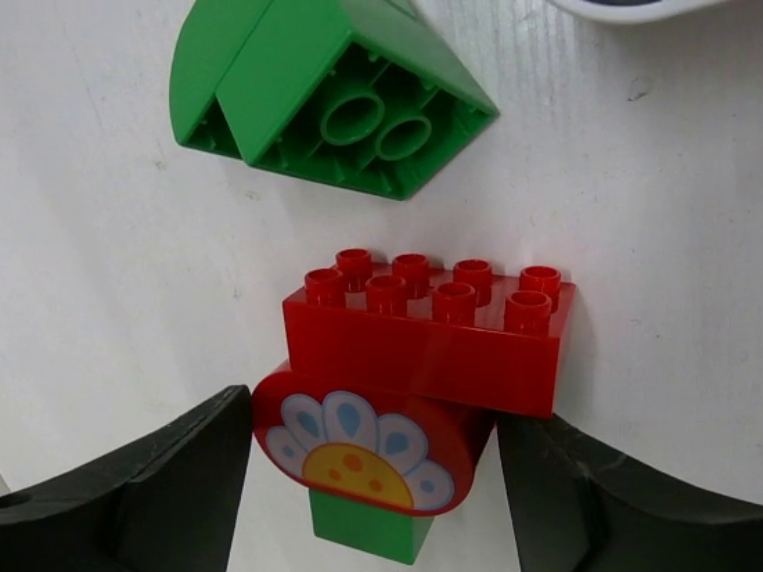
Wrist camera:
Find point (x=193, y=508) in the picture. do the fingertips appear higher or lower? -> Higher
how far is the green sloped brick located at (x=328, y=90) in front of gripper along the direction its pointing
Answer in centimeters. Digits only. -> 1.2
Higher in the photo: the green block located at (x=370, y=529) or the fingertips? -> The fingertips
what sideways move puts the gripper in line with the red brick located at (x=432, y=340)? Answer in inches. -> right: 0.5
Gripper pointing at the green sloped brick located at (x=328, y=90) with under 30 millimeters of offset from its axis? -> No
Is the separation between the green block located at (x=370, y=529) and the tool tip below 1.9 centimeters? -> No
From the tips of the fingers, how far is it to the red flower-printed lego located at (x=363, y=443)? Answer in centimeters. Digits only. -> 2.5
